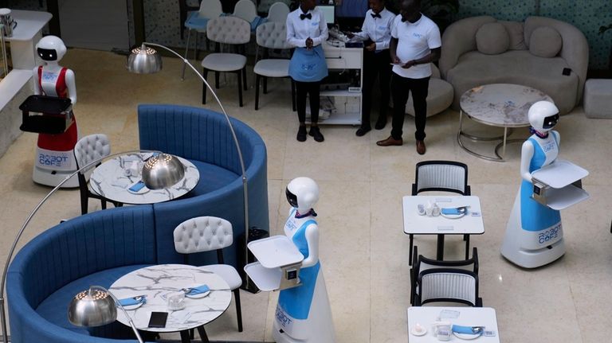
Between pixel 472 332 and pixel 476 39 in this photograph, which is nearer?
pixel 472 332

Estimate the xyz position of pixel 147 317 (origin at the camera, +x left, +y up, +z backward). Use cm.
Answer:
(118, -109, -741)

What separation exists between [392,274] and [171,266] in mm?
2289

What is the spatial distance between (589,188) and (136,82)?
6.08 meters

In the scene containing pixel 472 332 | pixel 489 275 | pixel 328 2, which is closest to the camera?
pixel 472 332

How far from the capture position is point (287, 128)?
12.1 metres

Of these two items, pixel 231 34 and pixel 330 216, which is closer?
pixel 330 216

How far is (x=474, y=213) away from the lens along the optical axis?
9.01 m

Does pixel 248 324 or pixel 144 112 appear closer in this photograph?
pixel 248 324

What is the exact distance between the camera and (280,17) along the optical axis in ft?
42.6

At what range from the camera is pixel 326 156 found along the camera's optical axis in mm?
11500

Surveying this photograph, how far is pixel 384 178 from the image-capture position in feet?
36.0

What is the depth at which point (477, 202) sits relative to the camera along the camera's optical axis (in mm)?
9141

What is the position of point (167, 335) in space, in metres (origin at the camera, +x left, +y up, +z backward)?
(1.21, -1.43, -8.68)

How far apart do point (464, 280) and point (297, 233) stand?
4.80 ft

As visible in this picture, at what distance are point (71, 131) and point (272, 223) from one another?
2.47 meters

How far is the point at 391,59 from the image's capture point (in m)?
11.3

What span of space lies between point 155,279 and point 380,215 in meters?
3.14

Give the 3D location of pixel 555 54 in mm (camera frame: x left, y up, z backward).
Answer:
(-3139, 1476, -12547)

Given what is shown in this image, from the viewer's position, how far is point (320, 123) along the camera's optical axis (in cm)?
1216

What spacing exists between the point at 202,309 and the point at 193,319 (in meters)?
0.14

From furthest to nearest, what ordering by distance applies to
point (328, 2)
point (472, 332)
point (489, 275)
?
1. point (328, 2)
2. point (489, 275)
3. point (472, 332)

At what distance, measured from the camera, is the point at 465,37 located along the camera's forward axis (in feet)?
41.6
